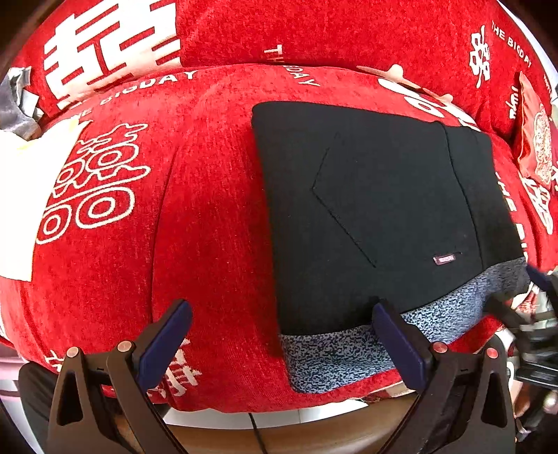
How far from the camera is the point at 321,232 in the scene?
11.8 centimetres

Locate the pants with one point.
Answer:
(380, 213)

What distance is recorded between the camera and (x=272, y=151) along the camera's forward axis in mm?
139

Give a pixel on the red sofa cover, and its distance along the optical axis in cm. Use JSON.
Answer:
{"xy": [209, 224], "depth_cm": 17.8}

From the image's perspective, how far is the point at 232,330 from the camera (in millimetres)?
152

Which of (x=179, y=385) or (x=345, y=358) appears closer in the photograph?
(x=345, y=358)

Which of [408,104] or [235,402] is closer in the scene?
[235,402]

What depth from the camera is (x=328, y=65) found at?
0.320 meters

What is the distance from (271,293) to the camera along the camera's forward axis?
0.161 metres

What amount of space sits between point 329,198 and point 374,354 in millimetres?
95

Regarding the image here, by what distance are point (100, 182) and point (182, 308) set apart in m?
0.200

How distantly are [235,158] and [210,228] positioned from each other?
0.076m

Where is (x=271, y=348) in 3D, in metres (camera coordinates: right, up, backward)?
(-0.007, -0.085, -0.150)

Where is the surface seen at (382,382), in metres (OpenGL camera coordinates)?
(0.099, -0.142, -0.157)

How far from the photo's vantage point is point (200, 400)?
0.150m

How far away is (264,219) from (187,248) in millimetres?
71

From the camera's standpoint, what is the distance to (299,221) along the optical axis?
0.395ft

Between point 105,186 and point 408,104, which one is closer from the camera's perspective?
point 105,186

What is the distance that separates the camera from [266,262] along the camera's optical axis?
16.8 cm
